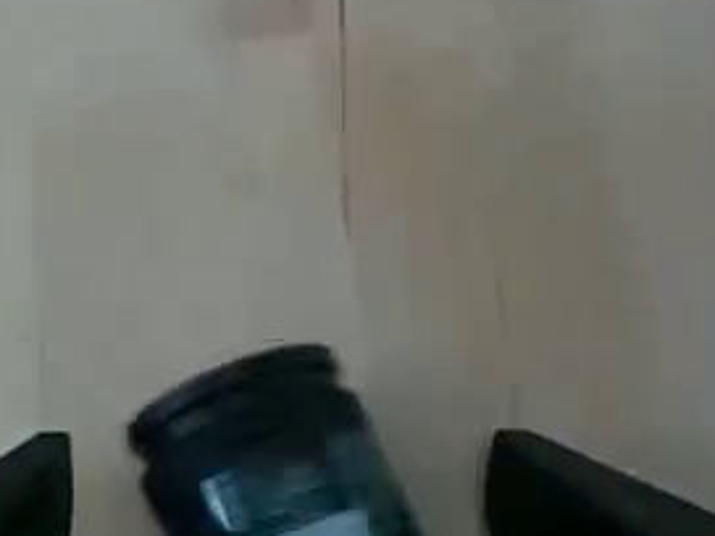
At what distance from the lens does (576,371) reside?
113 mm

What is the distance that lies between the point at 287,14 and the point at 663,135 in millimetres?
55

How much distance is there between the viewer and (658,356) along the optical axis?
0.12m

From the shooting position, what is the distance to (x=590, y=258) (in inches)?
4.67

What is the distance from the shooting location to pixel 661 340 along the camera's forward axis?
0.12 m

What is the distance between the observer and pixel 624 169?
0.403 feet

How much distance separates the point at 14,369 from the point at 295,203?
4.5 cm

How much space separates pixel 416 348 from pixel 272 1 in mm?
57

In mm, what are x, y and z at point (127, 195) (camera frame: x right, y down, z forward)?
(-33, -10, 120)

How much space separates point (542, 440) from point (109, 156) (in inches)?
2.78

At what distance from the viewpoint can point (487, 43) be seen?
129mm

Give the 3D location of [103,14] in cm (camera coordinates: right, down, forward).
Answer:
(-3.9, -3.9, 12.9)

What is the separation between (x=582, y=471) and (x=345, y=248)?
42 mm

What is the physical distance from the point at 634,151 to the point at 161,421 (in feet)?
0.24

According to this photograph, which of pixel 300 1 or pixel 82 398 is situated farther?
pixel 300 1

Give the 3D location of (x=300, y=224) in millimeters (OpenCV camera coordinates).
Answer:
(-8, -6, 119)

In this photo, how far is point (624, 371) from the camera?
0.11 metres

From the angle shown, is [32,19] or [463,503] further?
[32,19]

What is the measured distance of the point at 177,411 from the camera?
0.09 meters

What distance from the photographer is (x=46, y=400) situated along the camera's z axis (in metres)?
0.11

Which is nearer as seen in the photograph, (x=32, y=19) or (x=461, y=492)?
(x=461, y=492)
